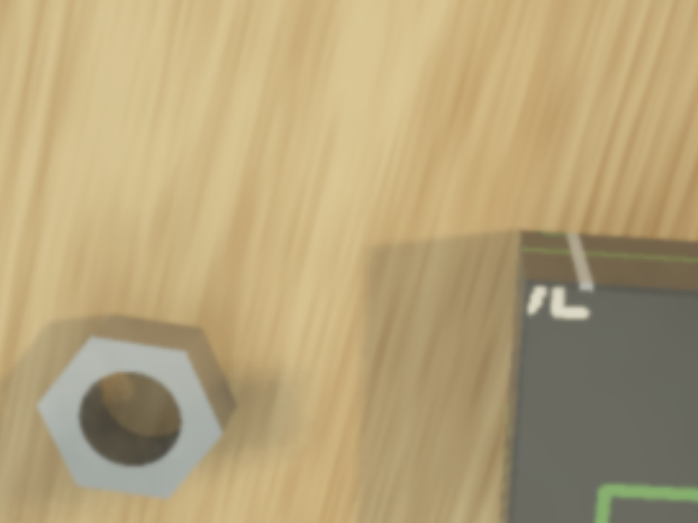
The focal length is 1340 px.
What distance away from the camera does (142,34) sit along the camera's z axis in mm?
221

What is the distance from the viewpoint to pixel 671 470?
0.634 feet

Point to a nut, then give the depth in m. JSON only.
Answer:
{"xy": [119, 447], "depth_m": 0.230}

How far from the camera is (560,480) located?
195 mm

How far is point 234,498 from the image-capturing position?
0.783 feet

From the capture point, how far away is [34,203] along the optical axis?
0.753 feet
